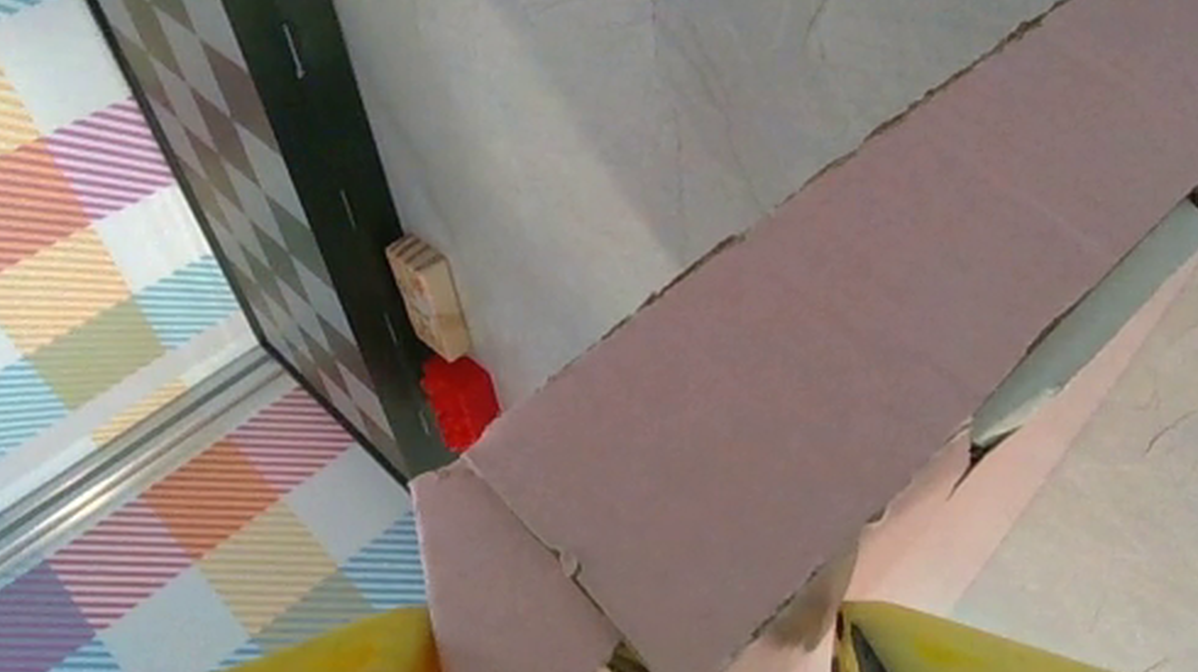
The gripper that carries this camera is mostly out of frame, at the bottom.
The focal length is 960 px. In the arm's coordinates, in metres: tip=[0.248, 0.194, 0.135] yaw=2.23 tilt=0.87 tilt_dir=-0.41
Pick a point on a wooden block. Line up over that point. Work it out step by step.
Wooden block: at (426, 294)
Going straight down, the gripper lands at: (644, 651)
Error right in the picture: about -0.250 m
Error up in the picture: about -0.228 m, ignoring height (the point only appears above the landing spot because of the viewpoint)
Picture right, in the arm's axes = (cos(yaw), sin(yaw)) = (cos(2.23), sin(2.23)) = (-0.612, 0.790)
Picture up, in the arm's axes = (-sin(yaw), cos(yaw)) = (-0.790, -0.612)
Move = error right * picture right + error up * picture up = -0.250 * (-0.612, 0.790) + (-0.228) * (-0.790, -0.612) = (0.333, -0.058) m
New position = tip + move = (0.248, 0.194) + (0.333, -0.058) = (0.581, 0.136) m
Length of the move = sqrt(0.333^2 + (-0.058)^2) = 0.338 m
Lined up before moving (within 0.02 m)? 0.338 >= 0.02, so no
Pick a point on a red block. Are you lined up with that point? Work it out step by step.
Red block: at (458, 401)
Going straight down, the gripper lands at: (644, 651)
Error right in the picture: about -0.238 m
Error up in the picture: about -0.295 m, ignoring height (the point only appears above the landing spot because of the viewpoint)
Picture right, in the arm's axes = (cos(yaw), sin(yaw)) = (cos(2.23), sin(2.23)) = (-0.612, 0.790)
Picture up, in the arm's axes = (-sin(yaw), cos(yaw)) = (-0.790, -0.612)
Move = error right * picture right + error up * picture up = -0.238 * (-0.612, 0.790) + (-0.295) * (-0.790, -0.612) = (0.379, -0.007) m
New position = tip + move = (0.248, 0.194) + (0.379, -0.007) = (0.627, 0.187) m
Length of the move = sqrt(0.379^2 + (-0.007)^2) = 0.379 m
Lined up (within 0.02 m)? 0.379 >= 0.02, so no
